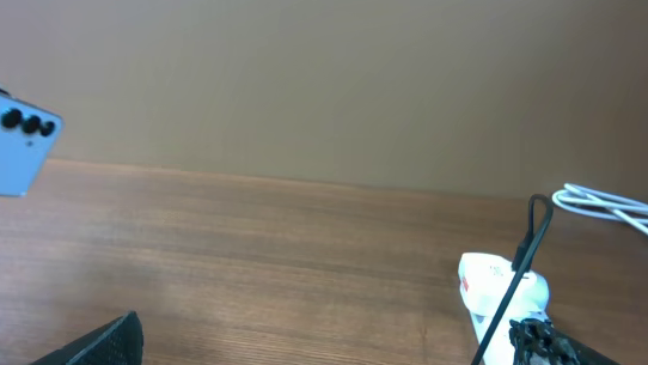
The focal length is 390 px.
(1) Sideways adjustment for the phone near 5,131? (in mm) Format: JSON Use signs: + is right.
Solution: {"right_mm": -217}
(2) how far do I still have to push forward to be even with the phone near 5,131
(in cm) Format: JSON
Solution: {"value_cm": 17.7}
